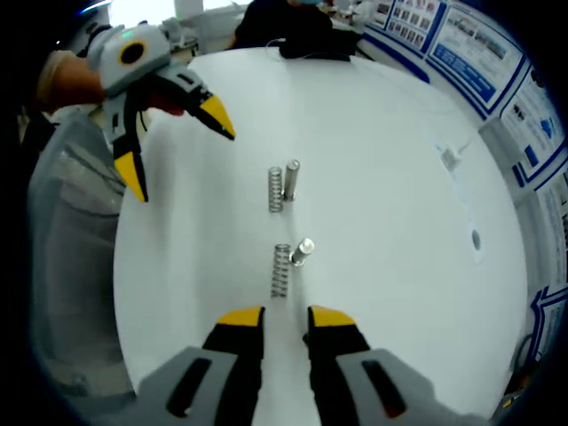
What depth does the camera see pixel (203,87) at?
0.137 metres from the camera.
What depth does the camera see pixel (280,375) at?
0.139 metres from the camera.
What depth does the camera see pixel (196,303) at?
0.161 metres from the camera.
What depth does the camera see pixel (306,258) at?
0.189 metres from the camera.
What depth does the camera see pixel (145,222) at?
0.186 metres from the camera.
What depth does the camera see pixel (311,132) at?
0.257 metres from the camera.
